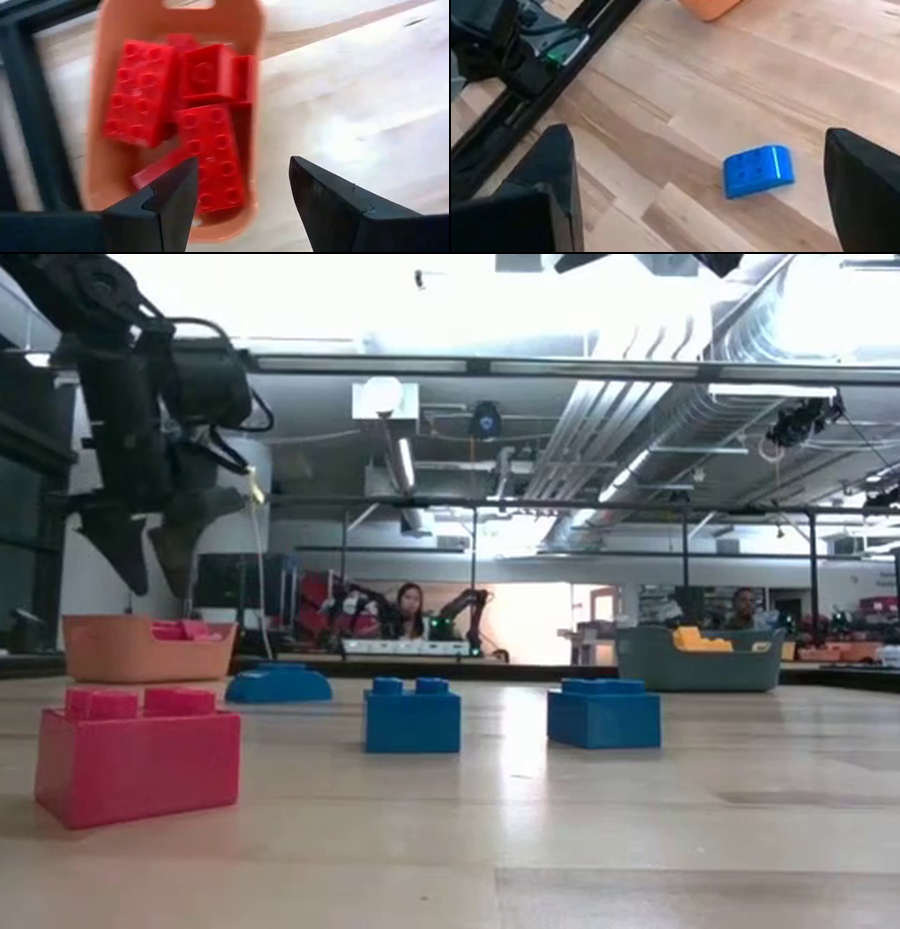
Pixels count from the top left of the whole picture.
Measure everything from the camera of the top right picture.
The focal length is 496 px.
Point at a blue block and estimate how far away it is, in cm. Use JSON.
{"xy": [758, 170], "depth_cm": 42.5}
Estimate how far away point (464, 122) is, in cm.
68.0
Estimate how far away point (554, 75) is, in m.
0.62
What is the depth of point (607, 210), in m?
0.49
